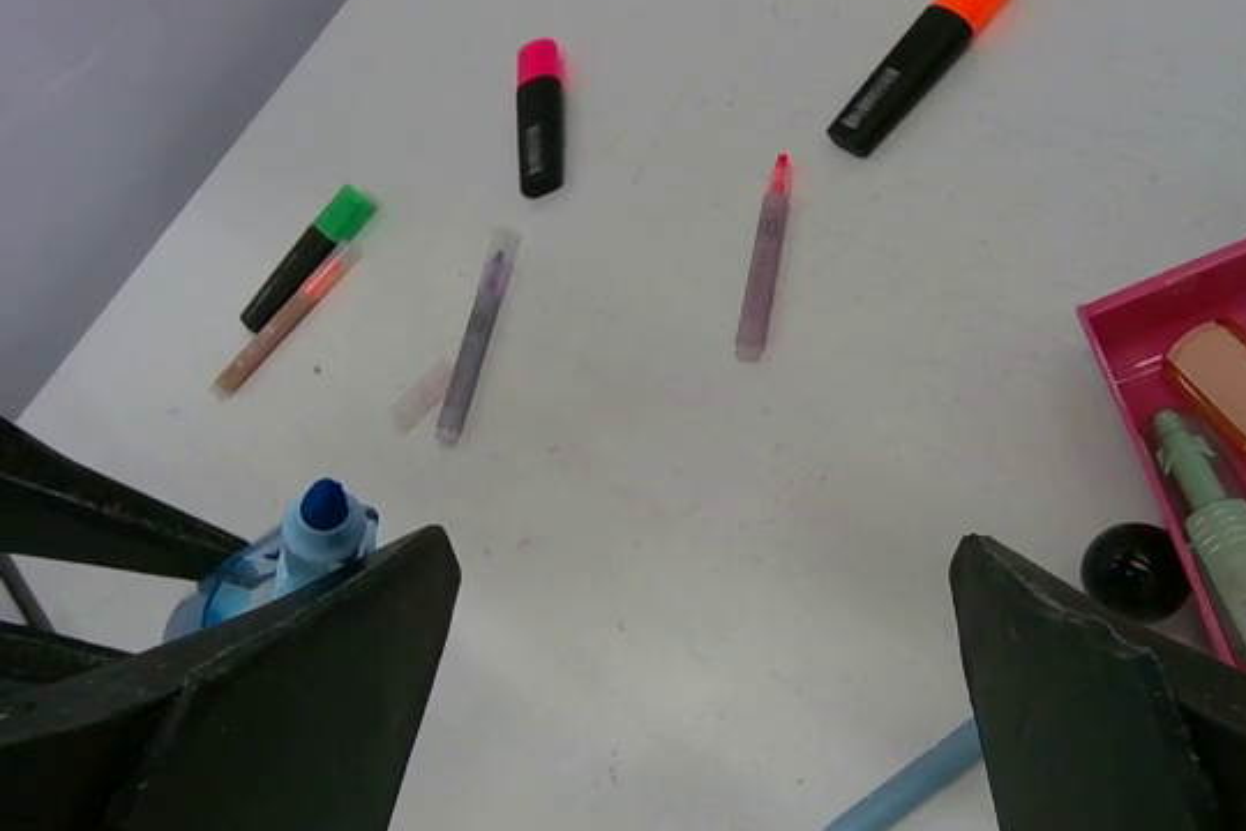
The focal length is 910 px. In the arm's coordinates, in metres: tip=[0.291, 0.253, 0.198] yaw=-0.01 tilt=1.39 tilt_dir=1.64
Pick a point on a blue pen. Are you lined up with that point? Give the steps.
Blue pen: pixel (956, 753)
Spot straight below the gripper: (941, 744)
Gap right in the image ≈ 0.005 m
Gap up in the image ≈ -0.004 m
Image right, in the arm's axes = (cos(yaw), sin(yaw)) = (cos(-0.01), sin(-0.01)) = (1.000, -0.010)
Image up, in the arm's axes = (-sin(yaw), cos(yaw)) = (0.010, 1.000)
Move = gap right × image right + gap up × image up = 0.005 × (1.000, -0.010) + (-0.004) × (0.010, 1.000) = (0.005, -0.004) m
Target = tip + move = (0.291, 0.253) + (0.005, -0.004) = (0.296, 0.249) m
Distance to move = √(0.005² + (-0.004)²) = 0.006 m
Lined up (within 0.02 m)? 0.006 < 0.02, so yes
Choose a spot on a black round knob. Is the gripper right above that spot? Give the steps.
Black round knob: pixel (1131, 564)
Spot straight below the gripper: (941, 744)
Gap right in the image ≈ 0.067 m
Gap up in the image ≈ 0.040 m
Image right, in the arm's axes = (cos(yaw), sin(yaw)) = (cos(-0.01), sin(-0.01)) = (1.000, -0.010)
Image up, in the arm's axes = (-sin(yaw), cos(yaw)) = (0.010, 1.000)
Move = gap right × image right + gap up × image up = 0.067 × (1.000, -0.010) + 0.040 × (0.010, 1.000) = (0.067, 0.039) m
Target = tip + move = (0.291, 0.253) + (0.067, 0.039) = (0.358, 0.292) m
Distance to move = √(0.067² + 0.039²) = 0.078 m
Lined up (within 0.02 m)? 0.078 ≥ 0.02, so no
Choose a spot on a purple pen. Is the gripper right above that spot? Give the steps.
Purple pen: pixel (776, 199)
Spot straight below the gripper: (941, 744)
Gap right in the image ≈ -0.047 m
Gap up in the image ≈ 0.240 m
Image right, in the arm's axes = (cos(yaw), sin(yaw)) = (cos(-0.01), sin(-0.01)) = (1.000, -0.010)
Image up, in the arm's axes = (-sin(yaw), cos(yaw)) = (0.010, 1.000)
Move = gap right × image right + gap up × image up = -0.047 × (1.000, -0.010) + 0.240 × (0.010, 1.000) = (-0.045, 0.240) m
Target = tip + move = (0.291, 0.253) + (-0.045, 0.240) = (0.246, 0.493) m
Distance to move = √((-0.045)² + 0.240²) = 0.244 m
Lined up (within 0.02 m)? 0.244 ≥ 0.02, so no
